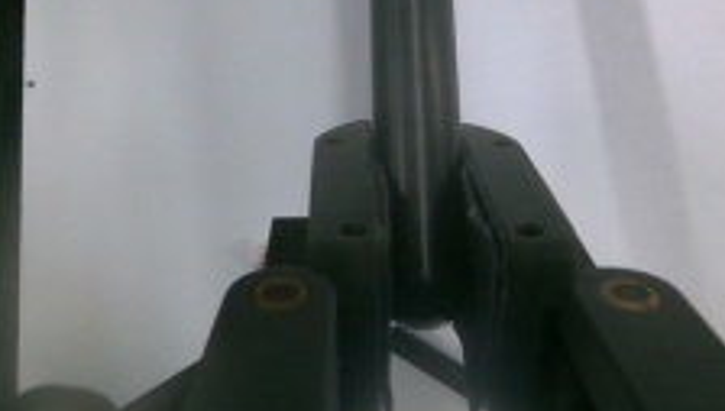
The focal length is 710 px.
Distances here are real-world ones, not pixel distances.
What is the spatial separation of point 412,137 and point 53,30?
0.425 ft

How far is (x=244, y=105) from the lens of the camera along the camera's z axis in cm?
17.2

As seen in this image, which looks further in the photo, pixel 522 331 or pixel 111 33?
pixel 111 33

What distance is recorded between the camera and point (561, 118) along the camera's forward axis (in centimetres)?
15.9

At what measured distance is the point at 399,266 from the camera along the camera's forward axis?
9.4cm

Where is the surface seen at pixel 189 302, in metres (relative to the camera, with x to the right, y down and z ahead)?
(-0.042, 0.023, 0.171)

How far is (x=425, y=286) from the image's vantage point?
0.305ft

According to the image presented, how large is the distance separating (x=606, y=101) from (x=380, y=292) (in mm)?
101

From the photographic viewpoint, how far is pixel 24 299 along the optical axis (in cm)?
17.8

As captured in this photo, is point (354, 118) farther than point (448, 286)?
Yes

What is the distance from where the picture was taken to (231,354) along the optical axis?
0.206 feet

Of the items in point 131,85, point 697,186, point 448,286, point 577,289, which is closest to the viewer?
point 577,289

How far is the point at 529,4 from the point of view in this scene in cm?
16.2

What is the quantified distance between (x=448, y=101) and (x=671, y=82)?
0.081m

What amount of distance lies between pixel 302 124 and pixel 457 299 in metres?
0.086

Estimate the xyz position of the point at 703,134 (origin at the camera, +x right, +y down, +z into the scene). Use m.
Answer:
(0.075, -0.016, 0.154)

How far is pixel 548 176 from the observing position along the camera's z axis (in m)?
0.159

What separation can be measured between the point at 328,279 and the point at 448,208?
0.024 meters

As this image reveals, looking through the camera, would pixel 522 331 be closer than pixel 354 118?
Yes

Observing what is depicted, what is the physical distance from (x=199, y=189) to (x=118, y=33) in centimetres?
4.7

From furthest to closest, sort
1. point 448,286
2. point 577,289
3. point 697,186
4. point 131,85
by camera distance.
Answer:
point 131,85 > point 697,186 > point 448,286 > point 577,289

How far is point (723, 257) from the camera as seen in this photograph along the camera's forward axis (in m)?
0.152

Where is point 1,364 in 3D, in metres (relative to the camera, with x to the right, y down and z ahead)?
(-0.117, 0.051, 0.230)
